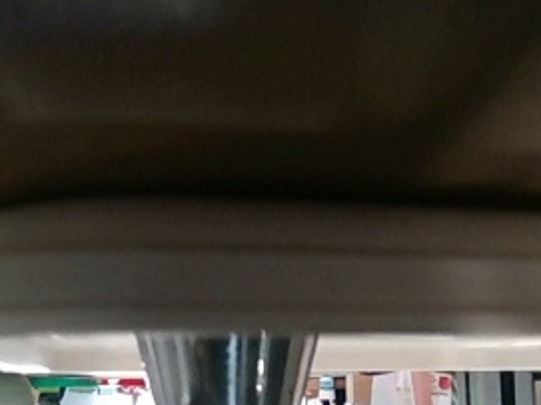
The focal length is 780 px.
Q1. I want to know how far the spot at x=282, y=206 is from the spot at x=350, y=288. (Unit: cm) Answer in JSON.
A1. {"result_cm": 0.9}

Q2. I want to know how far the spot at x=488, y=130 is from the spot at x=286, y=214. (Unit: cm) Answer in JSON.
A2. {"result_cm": 1.8}

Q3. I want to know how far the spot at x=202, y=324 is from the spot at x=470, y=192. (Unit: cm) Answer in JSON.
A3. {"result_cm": 3.2}

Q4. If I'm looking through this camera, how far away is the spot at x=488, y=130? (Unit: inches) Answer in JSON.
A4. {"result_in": 2.5}

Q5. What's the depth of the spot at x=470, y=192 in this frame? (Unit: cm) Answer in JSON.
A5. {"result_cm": 7.6}

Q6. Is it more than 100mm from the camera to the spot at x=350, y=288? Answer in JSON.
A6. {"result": false}

